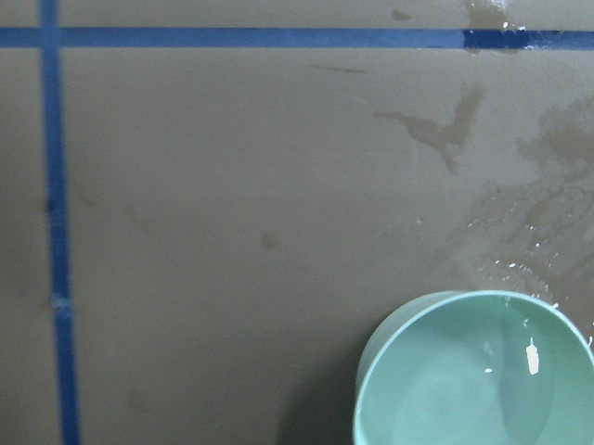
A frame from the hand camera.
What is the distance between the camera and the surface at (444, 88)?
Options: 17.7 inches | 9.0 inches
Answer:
9.0 inches
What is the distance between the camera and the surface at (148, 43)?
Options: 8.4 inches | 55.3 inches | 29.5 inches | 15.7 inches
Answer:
8.4 inches
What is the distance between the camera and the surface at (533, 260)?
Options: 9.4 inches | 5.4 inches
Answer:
9.4 inches
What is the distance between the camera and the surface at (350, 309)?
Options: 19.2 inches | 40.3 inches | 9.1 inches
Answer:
9.1 inches
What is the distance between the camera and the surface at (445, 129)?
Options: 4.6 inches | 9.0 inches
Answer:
9.0 inches
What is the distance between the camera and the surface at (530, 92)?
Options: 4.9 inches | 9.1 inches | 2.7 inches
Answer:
9.1 inches
